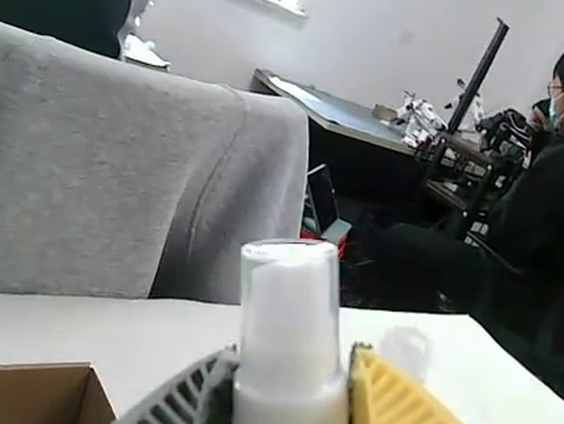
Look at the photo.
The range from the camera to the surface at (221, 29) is 2.93 metres.
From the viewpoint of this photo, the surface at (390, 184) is 2.58 metres away.
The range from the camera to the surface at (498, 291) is 1.79 metres.
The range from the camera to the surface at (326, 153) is 2.44 metres.
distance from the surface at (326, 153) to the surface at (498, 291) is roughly 0.92 metres
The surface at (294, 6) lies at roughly 3.00 metres from the camera.
